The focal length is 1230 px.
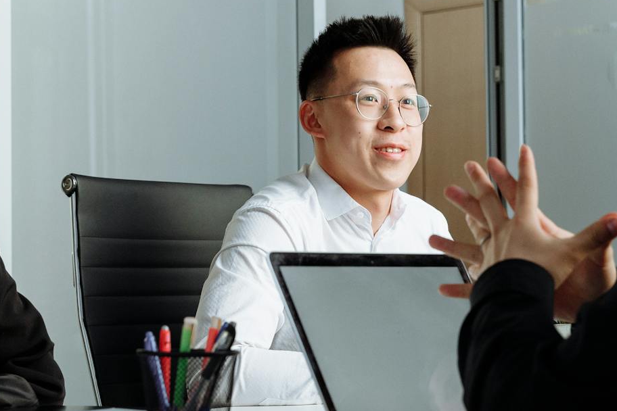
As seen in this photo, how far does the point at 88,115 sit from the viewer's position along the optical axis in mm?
3386

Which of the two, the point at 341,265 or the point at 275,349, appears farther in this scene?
the point at 275,349

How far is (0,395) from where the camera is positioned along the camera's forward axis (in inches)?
63.0

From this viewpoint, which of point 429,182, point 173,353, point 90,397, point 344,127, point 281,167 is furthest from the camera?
point 429,182

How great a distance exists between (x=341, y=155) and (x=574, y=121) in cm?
255

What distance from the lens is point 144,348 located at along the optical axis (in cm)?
117

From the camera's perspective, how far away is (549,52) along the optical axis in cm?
481

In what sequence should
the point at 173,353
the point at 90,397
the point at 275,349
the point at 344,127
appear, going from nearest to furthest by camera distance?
1. the point at 173,353
2. the point at 275,349
3. the point at 344,127
4. the point at 90,397

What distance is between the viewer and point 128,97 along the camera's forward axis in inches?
138

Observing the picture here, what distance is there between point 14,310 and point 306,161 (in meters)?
2.25

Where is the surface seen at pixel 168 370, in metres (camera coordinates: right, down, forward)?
(-0.13, 0.15, 1.12)

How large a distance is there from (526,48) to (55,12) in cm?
219

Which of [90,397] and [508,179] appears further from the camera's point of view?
[90,397]

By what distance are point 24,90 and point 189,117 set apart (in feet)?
1.98

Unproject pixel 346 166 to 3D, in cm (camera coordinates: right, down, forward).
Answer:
(7, -8, 242)

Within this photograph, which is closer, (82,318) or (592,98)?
(82,318)

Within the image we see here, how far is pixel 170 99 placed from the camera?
3633mm

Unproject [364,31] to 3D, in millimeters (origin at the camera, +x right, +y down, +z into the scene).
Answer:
(118, -363, 2550)

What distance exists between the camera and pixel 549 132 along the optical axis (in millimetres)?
4823

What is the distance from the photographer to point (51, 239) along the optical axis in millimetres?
3223

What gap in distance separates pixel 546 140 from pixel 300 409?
3366 mm

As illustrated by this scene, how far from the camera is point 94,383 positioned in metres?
2.26

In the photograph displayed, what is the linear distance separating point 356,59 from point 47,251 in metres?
1.15
